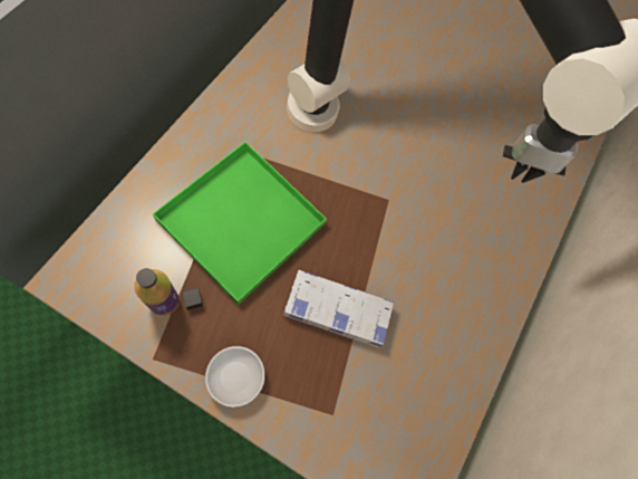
The tray at (240, 221) sits 99.4 cm from the camera.
The vector from the bottle at (156, 291) to the box at (339, 308) has a length of 34.4 cm.
In this image, the depth of the surface at (240, 157) is roughly 104.2 cm.
In this image, the depth of the cube at (192, 298) is roughly 90.0 cm.
Measured in 3D, the distance from the surface at (160, 218) to the cube at (192, 298) is 19.1 cm.
Measured from the camera, the box at (339, 308) sits behind the surface at (635, 396) by 28.9 cm.
Relative to the camera, the bottle at (156, 291) sits at a depth of 77.9 cm.
Between the surface at (160, 218) and the surface at (175, 452), the object deeper in the scene is the surface at (175, 452).
